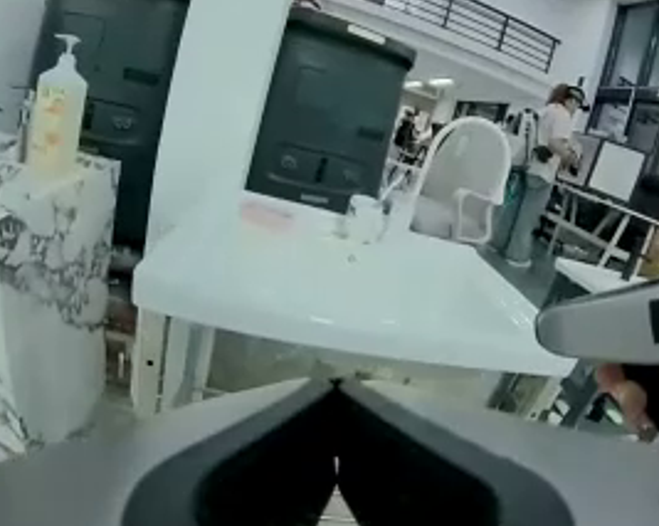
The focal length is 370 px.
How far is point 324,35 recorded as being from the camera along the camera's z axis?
1.008 metres

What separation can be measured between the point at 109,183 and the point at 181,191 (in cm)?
17.2

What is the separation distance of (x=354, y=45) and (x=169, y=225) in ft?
2.571

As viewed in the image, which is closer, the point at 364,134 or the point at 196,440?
the point at 196,440

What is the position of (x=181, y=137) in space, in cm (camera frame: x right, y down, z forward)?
(-35.1, -29.0, 80.7)

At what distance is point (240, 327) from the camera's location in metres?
0.474

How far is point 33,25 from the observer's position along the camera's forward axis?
3.001 ft

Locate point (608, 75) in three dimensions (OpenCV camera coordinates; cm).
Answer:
(524.8, -330.7, 541.7)

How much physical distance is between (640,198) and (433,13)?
188.23 inches

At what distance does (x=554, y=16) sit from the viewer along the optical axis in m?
5.567

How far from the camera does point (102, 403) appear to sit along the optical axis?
1070 mm

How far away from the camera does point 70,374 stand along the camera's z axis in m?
0.782

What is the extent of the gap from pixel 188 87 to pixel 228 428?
0.859 m

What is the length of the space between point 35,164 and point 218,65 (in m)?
0.479

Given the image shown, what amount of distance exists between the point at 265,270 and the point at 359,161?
2.574 feet

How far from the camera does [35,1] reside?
0.897 m

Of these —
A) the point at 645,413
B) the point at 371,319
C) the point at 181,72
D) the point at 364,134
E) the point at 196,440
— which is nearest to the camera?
the point at 196,440

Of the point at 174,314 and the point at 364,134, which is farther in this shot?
the point at 364,134

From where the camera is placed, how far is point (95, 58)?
3.068 ft

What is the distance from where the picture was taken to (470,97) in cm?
614.5

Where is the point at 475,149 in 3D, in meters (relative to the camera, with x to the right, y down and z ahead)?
(0.727, -0.549, 1.718)

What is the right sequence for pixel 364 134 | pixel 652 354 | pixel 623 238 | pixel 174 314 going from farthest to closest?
pixel 623 238 > pixel 364 134 > pixel 174 314 > pixel 652 354

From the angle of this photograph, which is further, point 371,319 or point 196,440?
point 371,319
